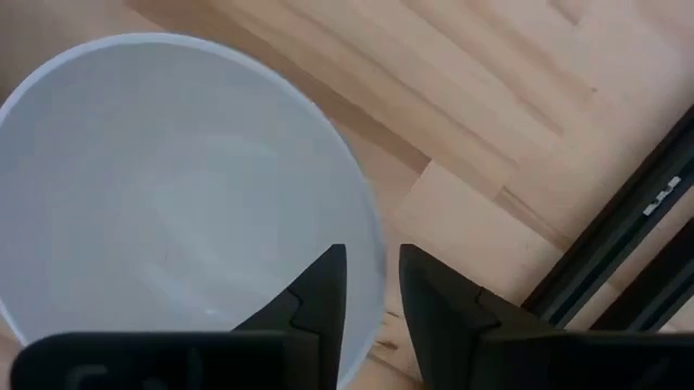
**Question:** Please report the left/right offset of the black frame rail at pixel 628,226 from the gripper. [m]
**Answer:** Just about 0.175 m right.

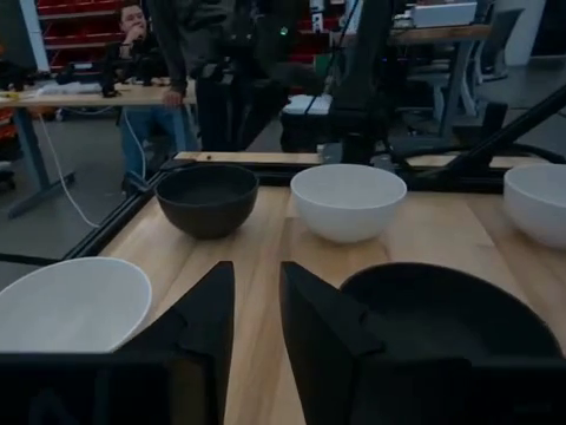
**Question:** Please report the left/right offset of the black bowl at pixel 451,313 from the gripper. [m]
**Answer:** Just about 0.187 m right.

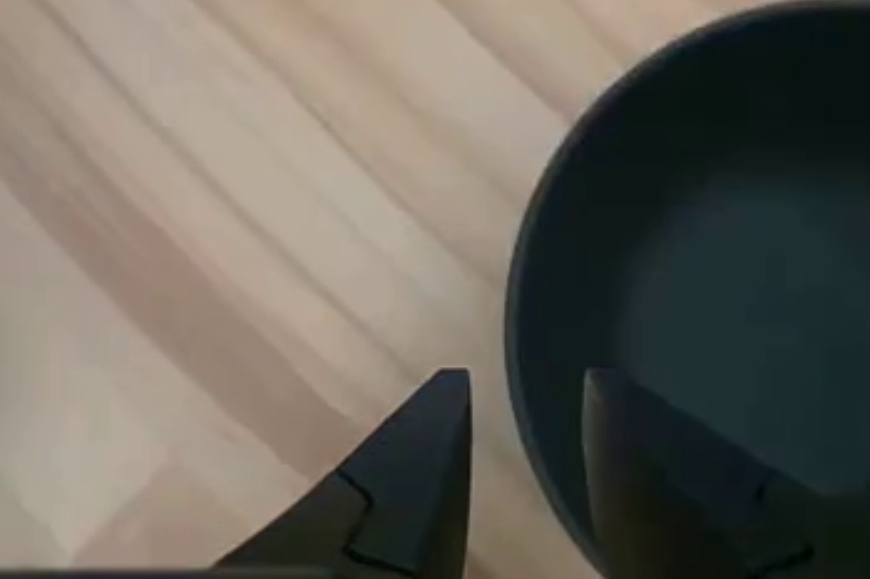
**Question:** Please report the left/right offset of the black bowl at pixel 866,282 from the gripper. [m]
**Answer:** Just about 0.108 m right.

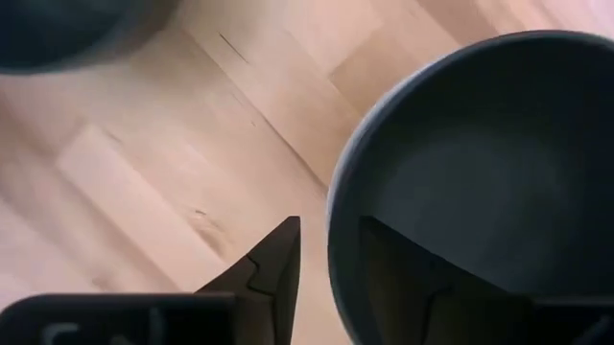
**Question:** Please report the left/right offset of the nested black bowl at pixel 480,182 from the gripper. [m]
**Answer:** Just about 0.083 m right.

